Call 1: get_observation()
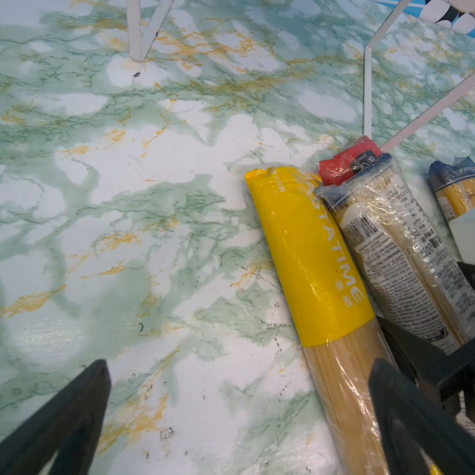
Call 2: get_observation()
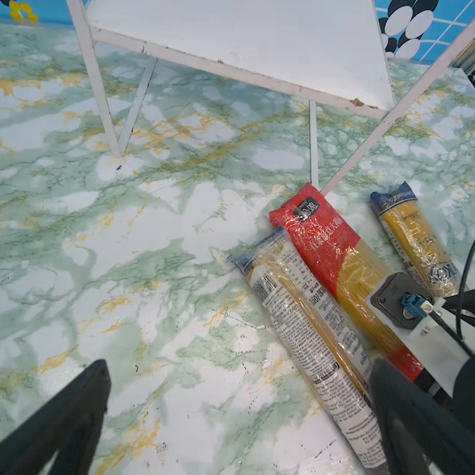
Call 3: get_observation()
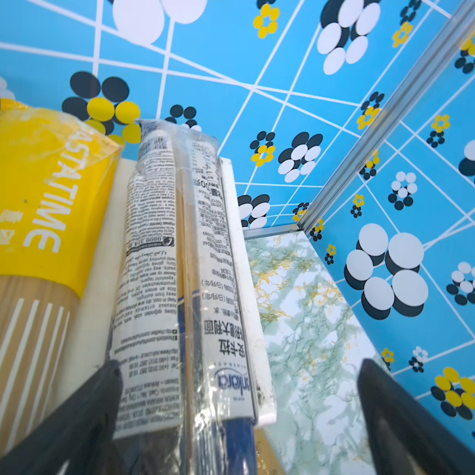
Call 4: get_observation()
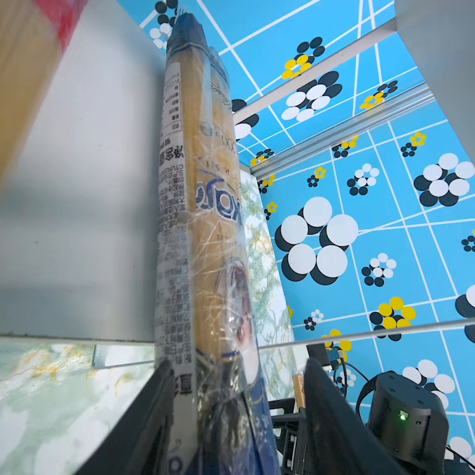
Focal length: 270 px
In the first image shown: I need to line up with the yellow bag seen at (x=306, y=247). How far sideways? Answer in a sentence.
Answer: Compared with the fingertips, the yellow bag seen at (x=306, y=247) sits off to the side by 61 mm right.
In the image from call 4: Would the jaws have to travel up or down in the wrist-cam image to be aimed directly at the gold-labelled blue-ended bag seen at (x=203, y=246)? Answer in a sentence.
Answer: To be aimed dead at the gold-labelled blue-ended bag seen at (x=203, y=246), I should move in my camera view up.
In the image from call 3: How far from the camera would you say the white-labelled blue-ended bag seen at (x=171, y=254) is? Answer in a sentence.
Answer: In camera coordinates, the white-labelled blue-ended bag seen at (x=171, y=254) has a depth of 154 mm.
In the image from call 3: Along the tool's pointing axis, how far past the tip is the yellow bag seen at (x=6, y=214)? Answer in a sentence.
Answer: The forward offset of the yellow bag seen at (x=6, y=214) from the gripper's fingertips along the gripper's pointing direction is 68 mm.
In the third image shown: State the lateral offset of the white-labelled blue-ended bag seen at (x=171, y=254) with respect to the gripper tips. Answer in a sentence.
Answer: The left/right displacement of the white-labelled blue-ended bag seen at (x=171, y=254) relative to the tool tip is 37 mm left.
